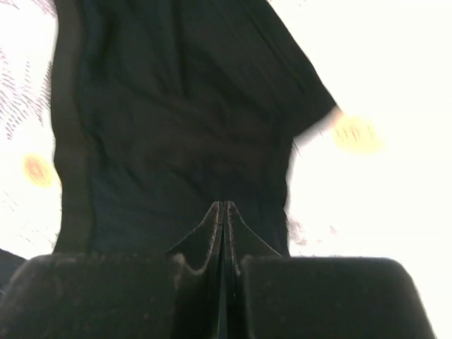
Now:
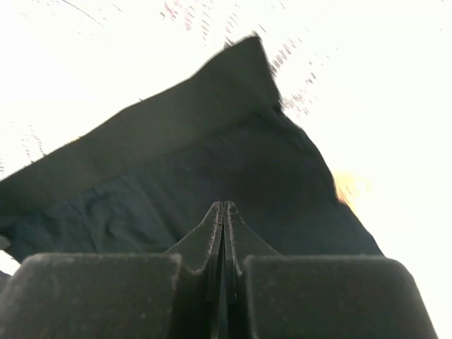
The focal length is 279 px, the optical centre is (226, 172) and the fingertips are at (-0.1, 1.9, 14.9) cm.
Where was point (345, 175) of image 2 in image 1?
[351, 116]
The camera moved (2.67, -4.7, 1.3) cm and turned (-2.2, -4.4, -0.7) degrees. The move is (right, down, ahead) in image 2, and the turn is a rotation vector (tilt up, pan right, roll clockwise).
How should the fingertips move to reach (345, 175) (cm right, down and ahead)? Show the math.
Same point in image 1: (351, 116)
Lens distortion: small
Corrected for the turn = (351, 116) rotated by (2.2, 4.4, 0.7) degrees = (380, 104)
Disparity in y = 104 - 175 = -71 px
Pixels from centre = 104 - 172 = -68 px
Depth = (focal length * move down - pixels from centre * move ahead) / disparity = (279 * (-4.7) - (-68) * 1.3) / (-71) = (-1311.3 - (-88.4)) / (-71) = -1222.9 / (-71) = 17.2 cm
Right of the camera = (x - centre x) * depth / focal length = (345 - 226) * 17.2 / 279 = 7.3 cm
Down from the camera = (y - centre y) * depth / focal length = (175 - 172) * 17.2 / 279 = 0.2 cm
Offset = (right, down, depth) - fingertips = (7.3, 0.2, 17.2) - (-0.1, 1.9, 14.9) = (7.4, -1.7, 2.3) cm
Between the fingers? no
